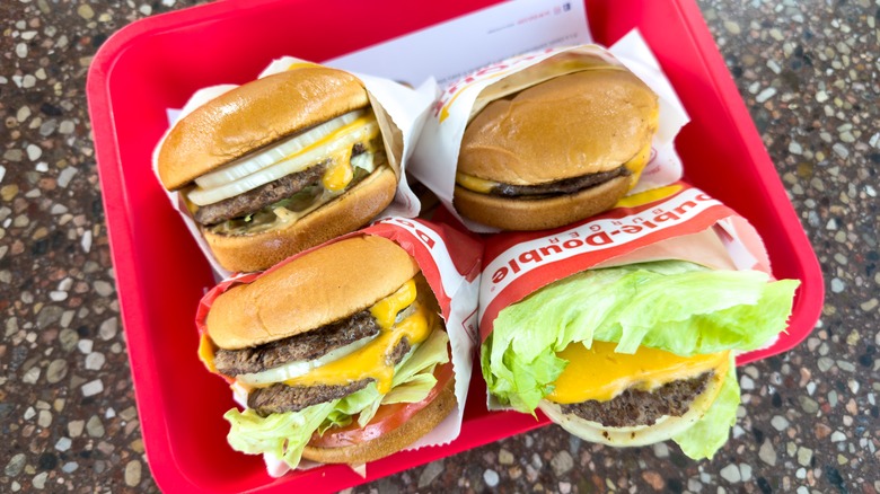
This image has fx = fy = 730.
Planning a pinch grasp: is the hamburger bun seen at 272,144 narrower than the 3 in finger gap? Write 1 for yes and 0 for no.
0
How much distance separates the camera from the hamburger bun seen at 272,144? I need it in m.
That's 0.298 m.
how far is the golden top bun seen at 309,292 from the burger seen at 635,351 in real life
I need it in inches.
They're about 5.1 in apart.
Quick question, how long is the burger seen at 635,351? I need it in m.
It comes to about 0.125 m.
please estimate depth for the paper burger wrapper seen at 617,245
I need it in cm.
Looks like 31.4 cm.
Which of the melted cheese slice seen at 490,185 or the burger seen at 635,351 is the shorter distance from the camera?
I'd say the burger.
